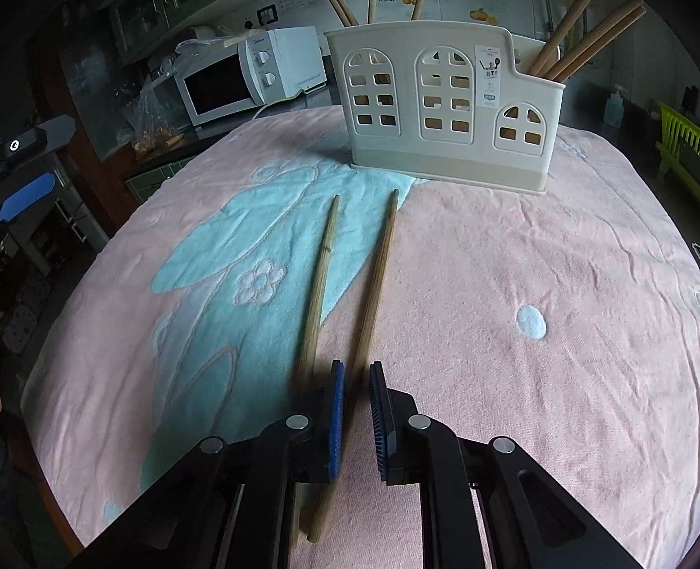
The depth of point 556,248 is 15.6 centimetres.
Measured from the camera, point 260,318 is 16.2 centimetres away.
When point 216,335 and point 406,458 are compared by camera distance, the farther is point 216,335.
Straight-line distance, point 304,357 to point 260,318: 4.2 centimetres.
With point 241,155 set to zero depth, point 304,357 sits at -22.6 centimetres.
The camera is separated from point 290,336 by 14.9 centimetres.
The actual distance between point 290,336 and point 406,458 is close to 9.9 centimetres.
